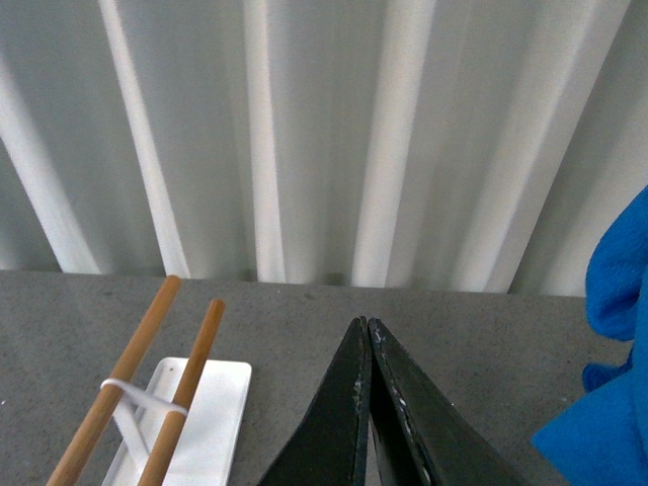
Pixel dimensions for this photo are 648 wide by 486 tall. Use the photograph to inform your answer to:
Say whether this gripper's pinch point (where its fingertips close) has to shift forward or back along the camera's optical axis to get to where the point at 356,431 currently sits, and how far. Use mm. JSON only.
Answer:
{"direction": "back", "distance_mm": 38}

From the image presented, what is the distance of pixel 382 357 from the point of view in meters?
0.082

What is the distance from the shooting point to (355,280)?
62.8 centimetres

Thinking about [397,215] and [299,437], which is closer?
[299,437]

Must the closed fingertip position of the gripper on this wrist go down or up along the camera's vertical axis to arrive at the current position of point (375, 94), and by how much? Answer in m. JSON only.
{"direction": "up", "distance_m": 0.200}

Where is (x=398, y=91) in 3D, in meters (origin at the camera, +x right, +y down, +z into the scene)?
(0.082, -0.174, 0.443)

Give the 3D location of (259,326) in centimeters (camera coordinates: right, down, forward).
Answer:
(-8.6, 10.4, 54.5)

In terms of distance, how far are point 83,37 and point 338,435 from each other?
0.544 metres

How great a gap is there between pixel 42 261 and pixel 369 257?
52.5cm

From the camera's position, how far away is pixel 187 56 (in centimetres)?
44.5

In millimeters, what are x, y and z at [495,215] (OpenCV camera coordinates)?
(232, -47, 544)

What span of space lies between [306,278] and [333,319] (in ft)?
0.306

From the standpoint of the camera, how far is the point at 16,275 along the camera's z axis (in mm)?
608

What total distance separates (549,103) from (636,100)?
119 millimetres

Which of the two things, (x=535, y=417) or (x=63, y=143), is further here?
(x=63, y=143)

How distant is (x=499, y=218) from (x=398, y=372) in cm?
51.8

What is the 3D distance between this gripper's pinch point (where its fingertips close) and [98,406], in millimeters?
252

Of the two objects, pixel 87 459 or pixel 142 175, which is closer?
pixel 87 459

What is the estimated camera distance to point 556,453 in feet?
0.847

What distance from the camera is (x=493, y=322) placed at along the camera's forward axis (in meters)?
0.569

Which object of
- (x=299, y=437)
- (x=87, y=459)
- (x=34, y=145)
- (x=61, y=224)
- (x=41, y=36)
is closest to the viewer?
(x=299, y=437)

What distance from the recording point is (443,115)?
471 millimetres

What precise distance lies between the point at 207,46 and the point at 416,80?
23.6cm

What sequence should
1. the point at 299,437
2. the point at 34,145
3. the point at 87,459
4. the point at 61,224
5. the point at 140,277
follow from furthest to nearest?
the point at 140,277, the point at 61,224, the point at 34,145, the point at 87,459, the point at 299,437

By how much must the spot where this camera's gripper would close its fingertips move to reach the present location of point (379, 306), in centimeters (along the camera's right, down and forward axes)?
(7.2, 6.1, 48.6)

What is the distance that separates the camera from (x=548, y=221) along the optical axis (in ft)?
1.923

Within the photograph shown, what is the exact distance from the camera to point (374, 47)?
43.8cm
